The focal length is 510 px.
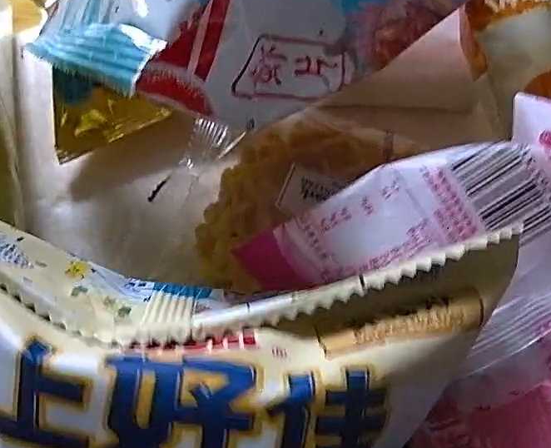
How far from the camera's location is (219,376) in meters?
0.07

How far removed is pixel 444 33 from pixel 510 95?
0.07m

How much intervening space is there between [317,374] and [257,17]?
93mm

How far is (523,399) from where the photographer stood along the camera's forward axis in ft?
0.36

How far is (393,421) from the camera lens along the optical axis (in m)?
0.07

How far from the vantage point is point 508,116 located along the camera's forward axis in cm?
15.5

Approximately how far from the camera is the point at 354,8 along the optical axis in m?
0.14

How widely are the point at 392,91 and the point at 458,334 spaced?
156 millimetres

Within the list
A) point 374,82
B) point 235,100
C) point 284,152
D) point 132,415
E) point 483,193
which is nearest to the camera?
point 132,415

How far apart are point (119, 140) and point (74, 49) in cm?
8.4

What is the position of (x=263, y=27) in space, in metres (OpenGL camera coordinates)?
(-0.002, 0.052, -0.128)

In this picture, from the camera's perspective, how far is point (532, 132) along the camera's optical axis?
0.12 m

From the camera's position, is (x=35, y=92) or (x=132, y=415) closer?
(x=132, y=415)

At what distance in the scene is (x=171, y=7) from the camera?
10.8 cm

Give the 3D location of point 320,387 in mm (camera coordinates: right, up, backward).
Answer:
(7, -22, -68)

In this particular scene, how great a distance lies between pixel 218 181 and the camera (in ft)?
0.63

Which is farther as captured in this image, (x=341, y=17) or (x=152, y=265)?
(x=152, y=265)

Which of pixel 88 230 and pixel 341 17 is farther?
pixel 88 230

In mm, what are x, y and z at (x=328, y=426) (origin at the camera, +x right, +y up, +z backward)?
(8, -29, -69)

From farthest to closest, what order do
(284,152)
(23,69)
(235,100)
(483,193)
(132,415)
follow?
(23,69) > (284,152) > (235,100) > (483,193) > (132,415)

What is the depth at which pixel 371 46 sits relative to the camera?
5.94 inches

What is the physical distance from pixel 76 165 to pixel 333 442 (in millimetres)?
172
